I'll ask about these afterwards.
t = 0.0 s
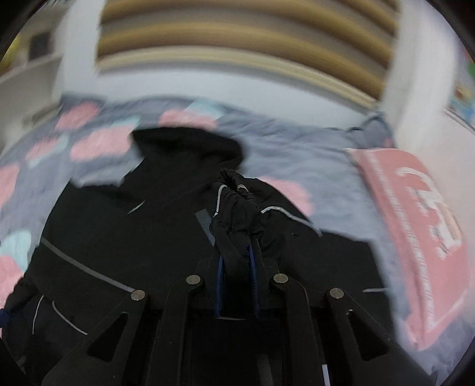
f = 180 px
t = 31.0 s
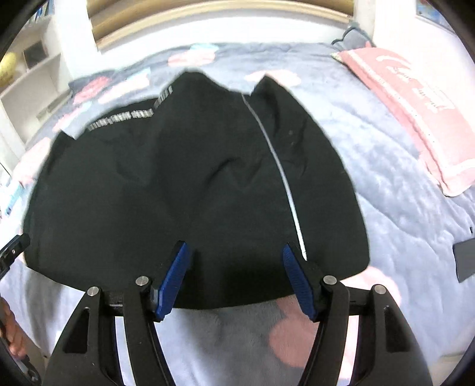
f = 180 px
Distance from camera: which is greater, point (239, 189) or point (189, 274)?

point (239, 189)

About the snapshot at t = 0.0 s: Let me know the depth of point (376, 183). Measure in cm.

48.3 cm, roughly.

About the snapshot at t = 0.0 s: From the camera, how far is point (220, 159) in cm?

Close to 42.9 cm.

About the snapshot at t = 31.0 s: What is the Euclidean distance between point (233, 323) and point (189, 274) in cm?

Straight line: 6.7 cm.

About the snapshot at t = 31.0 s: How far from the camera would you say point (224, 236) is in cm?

The depth is 13.8 cm.

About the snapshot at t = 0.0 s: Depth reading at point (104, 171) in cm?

It's about 38.3 cm away.

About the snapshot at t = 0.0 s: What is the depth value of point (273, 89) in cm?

Approximately 68.1 cm.

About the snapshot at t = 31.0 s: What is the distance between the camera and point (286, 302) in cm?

14.7 cm, roughly.

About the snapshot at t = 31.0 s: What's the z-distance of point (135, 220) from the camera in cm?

13.5 cm, roughly.

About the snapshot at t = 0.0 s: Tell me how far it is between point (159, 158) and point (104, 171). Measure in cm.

roughly 16.7 cm

